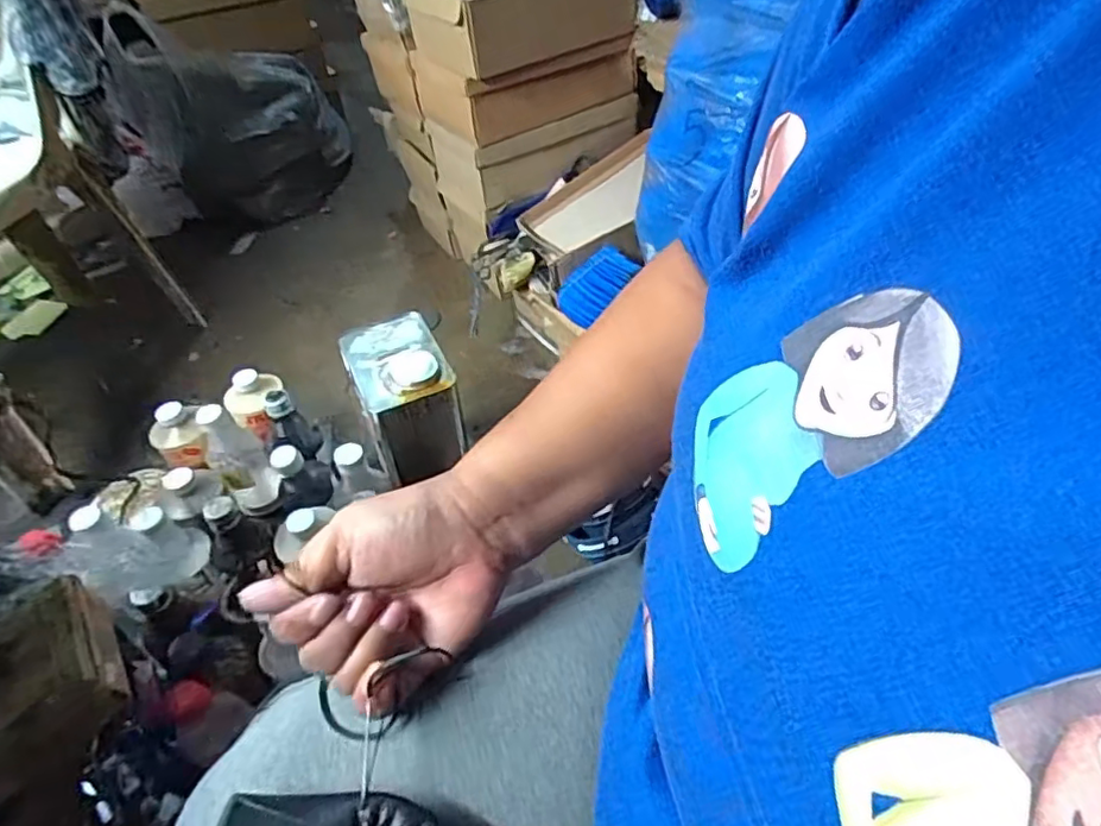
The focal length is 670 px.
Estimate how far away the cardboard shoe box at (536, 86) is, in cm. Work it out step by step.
Edge pixels: (418, 100), (634, 84)
Real span ≈ 35.1 cm
Span in the image = √((634 - 418)² + (100 - 84)²) = 217 px
Distance from the camera = focal length · real span / span in the image = 670 · 35.1 / 217 = 108.4 cm
